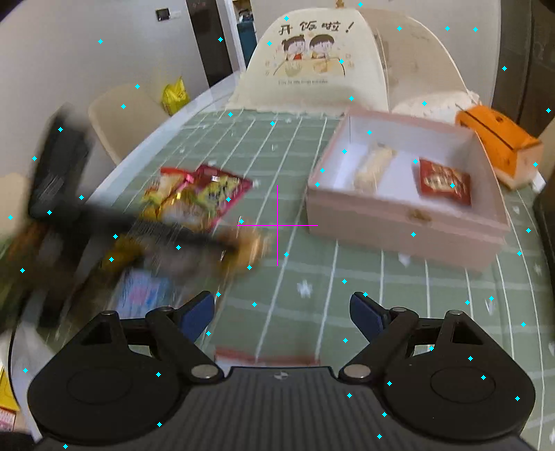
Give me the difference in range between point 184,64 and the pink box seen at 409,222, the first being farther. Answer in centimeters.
208.7 centimetres
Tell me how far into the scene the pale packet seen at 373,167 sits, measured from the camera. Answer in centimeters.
30.5 centimetres
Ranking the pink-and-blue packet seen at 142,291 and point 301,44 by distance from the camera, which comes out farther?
Point 301,44
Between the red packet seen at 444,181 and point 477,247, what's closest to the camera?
Point 477,247
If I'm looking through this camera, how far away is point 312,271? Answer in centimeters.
23.6 centimetres
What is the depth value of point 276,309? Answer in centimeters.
21.6 centimetres
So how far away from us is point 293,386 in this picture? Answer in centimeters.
5.1 centimetres
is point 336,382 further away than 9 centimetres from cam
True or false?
False
